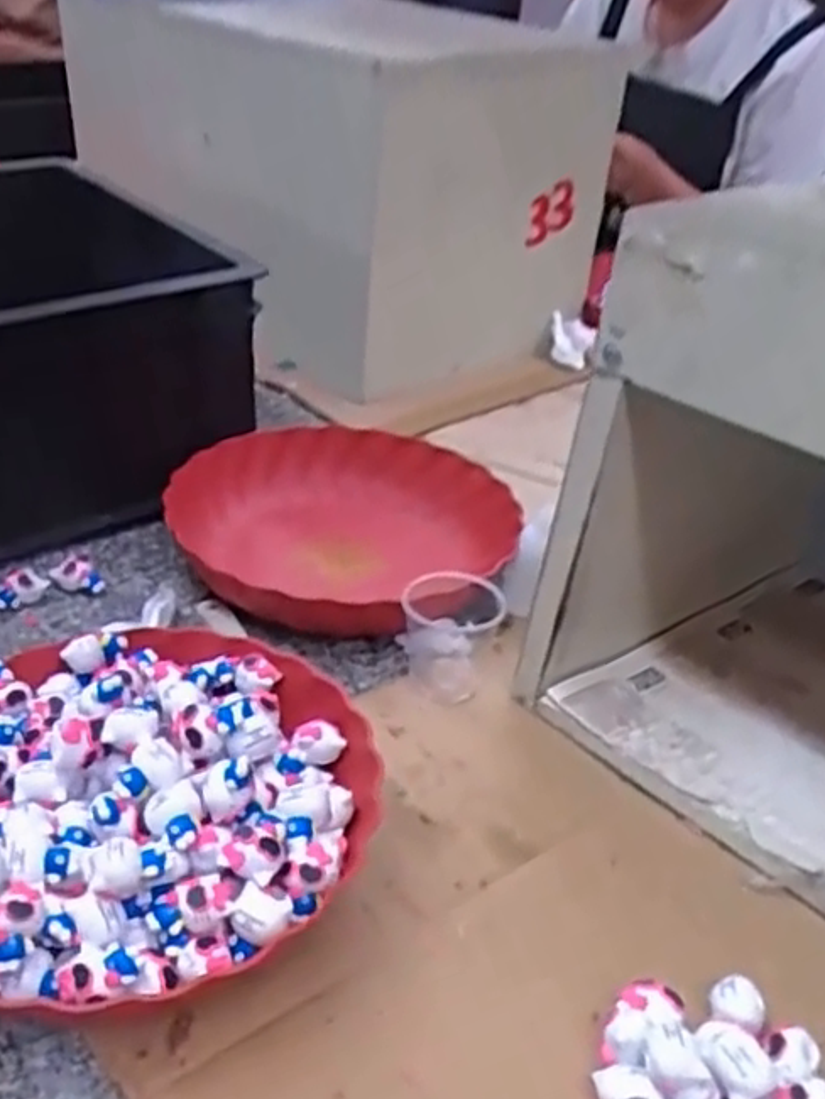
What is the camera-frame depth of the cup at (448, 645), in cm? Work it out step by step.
Edge pixels: (451, 571), (451, 703)
True size across the view ≈ 8.0 cm
Size in pixels = 703 - 571 = 132 px
Focal length ≈ 1010 px
Distance = focal length · true size / size in pixels = 1010 · 8.0 / 132 = 61.2 cm
